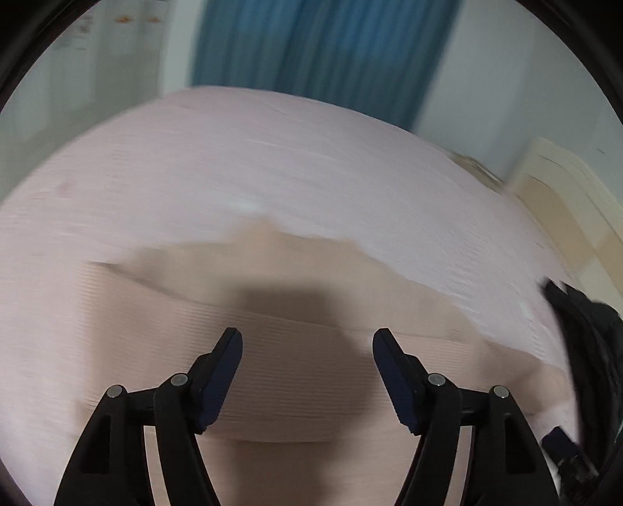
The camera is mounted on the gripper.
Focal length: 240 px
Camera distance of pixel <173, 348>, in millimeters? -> 162
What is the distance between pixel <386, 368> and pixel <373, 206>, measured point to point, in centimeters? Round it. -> 34
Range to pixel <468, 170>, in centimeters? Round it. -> 99
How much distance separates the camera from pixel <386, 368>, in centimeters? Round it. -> 9
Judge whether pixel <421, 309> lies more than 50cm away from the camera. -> No.
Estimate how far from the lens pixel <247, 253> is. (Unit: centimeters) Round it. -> 25
